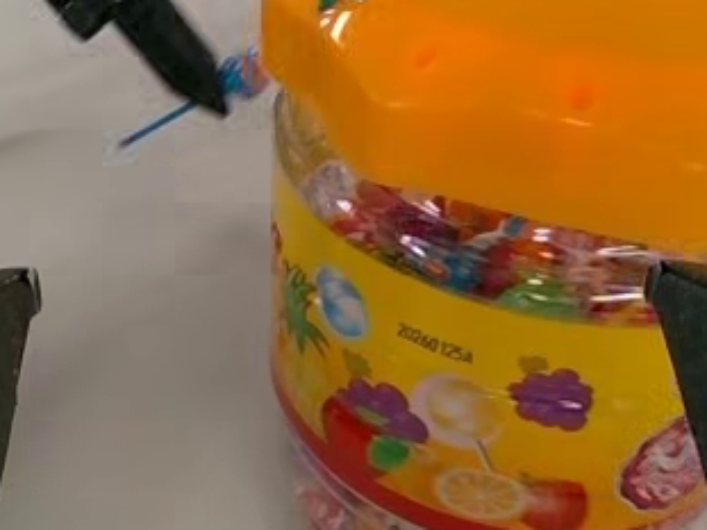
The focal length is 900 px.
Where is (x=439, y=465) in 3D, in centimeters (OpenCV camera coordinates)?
(1.9, 4.5, 20.7)

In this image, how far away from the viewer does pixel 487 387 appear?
18.9 cm

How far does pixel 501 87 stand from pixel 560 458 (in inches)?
3.36

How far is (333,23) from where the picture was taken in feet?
0.563

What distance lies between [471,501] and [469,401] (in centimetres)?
3.1

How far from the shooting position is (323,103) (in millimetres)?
176

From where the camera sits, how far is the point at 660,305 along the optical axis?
10.5 cm

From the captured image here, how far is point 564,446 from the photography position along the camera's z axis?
0.194m

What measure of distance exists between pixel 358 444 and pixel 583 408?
57 mm

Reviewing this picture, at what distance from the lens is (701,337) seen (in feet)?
0.310

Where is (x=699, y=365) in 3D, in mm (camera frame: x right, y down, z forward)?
(36, 10, 95)

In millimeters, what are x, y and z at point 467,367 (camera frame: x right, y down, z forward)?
(23, 21, 187)

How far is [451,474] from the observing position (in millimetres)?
208

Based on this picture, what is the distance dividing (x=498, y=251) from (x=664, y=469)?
0.069m

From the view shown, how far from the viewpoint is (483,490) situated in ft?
0.680

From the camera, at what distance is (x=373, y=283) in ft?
0.615
